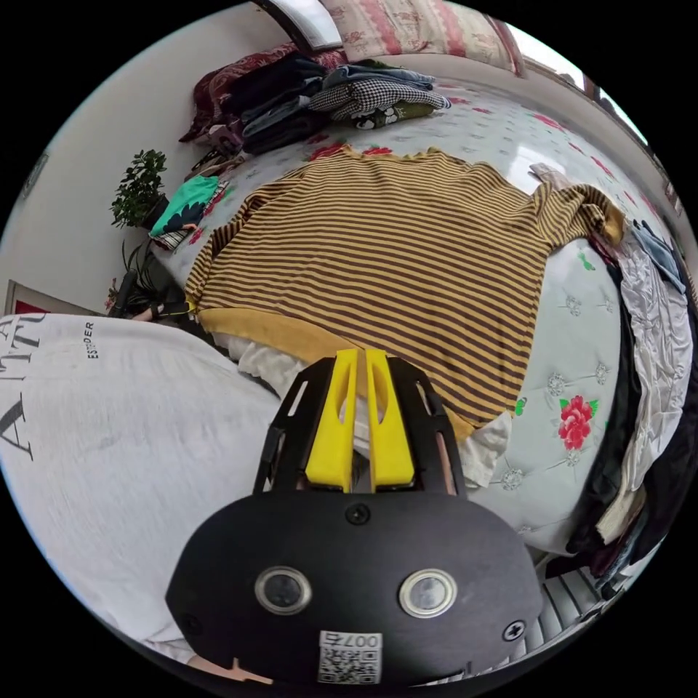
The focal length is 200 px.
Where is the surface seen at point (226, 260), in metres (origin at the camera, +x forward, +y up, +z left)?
(0.418, 0.226, 0.296)

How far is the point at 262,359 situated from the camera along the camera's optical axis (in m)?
0.330

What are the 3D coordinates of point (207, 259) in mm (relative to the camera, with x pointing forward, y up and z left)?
(421, 243, 361)

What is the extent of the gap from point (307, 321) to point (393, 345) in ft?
0.456

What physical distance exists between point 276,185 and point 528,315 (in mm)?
603

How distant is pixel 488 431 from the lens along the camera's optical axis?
0.202 metres

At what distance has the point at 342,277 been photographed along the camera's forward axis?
1.040ft

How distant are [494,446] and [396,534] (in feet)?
0.799

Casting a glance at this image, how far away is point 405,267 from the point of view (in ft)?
0.950

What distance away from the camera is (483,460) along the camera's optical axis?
7.97 inches

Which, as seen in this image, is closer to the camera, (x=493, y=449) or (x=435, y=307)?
(x=493, y=449)

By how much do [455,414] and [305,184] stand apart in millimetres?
570

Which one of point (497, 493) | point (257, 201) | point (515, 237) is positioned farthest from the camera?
point (257, 201)

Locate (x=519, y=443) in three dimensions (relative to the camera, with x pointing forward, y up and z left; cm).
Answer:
(20.1, -12.1, -23.1)

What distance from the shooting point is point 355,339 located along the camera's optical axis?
0.943 feet

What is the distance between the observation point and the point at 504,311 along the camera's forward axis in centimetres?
23.2

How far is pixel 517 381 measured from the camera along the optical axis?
0.212m

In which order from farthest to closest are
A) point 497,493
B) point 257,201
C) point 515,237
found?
point 257,201, point 515,237, point 497,493

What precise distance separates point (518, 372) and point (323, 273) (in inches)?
13.00

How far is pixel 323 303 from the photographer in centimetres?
31.5

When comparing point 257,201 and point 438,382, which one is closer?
point 438,382

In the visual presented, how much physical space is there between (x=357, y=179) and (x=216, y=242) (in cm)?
37.5
